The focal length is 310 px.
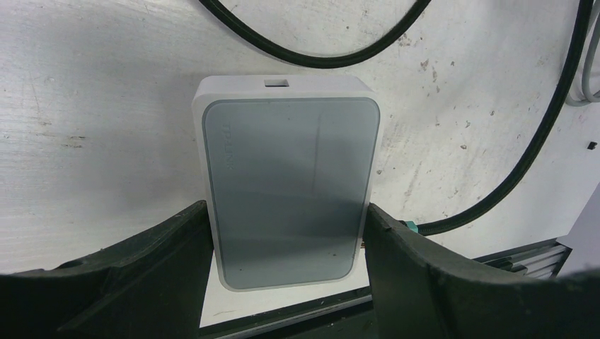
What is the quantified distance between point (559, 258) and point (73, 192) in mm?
881

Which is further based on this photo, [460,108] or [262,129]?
[460,108]

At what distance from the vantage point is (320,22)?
0.569ft

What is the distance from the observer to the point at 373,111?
0.369 feet

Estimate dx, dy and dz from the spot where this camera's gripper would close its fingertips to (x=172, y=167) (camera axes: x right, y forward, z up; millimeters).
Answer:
(-63, 16, 20)

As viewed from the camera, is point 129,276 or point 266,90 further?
point 266,90

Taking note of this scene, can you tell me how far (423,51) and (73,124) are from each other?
0.723ft

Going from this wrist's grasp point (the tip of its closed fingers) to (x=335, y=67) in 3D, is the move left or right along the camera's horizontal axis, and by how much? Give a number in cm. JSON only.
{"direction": "right", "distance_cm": 2.8}

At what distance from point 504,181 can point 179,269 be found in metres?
0.368

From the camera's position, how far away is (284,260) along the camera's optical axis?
5.70 inches

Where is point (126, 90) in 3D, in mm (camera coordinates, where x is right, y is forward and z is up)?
(-79, 140, 38)

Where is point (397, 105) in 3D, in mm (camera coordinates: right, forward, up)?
(75, 231, 51)

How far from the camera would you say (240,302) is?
0.232 meters

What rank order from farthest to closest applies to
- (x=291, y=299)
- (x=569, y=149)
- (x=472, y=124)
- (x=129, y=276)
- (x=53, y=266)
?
(x=569, y=149) → (x=472, y=124) → (x=291, y=299) → (x=53, y=266) → (x=129, y=276)

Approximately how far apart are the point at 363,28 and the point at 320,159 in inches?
4.51

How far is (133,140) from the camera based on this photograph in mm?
150

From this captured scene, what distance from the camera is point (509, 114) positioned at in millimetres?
317

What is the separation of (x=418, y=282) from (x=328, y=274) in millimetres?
85

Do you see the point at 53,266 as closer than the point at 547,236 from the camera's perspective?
Yes

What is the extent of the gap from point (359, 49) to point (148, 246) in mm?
167

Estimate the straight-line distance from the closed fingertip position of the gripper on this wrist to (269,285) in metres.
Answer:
0.041

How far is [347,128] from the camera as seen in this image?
0.114 metres

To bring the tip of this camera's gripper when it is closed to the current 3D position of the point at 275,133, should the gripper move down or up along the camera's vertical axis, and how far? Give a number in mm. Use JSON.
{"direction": "up", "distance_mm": 31}

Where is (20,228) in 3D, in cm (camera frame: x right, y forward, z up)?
(-12.9, 14.1, -2.6)

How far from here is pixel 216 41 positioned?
0.150 m

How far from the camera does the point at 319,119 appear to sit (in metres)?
0.110

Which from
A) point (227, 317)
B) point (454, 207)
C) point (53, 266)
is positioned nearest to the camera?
point (53, 266)
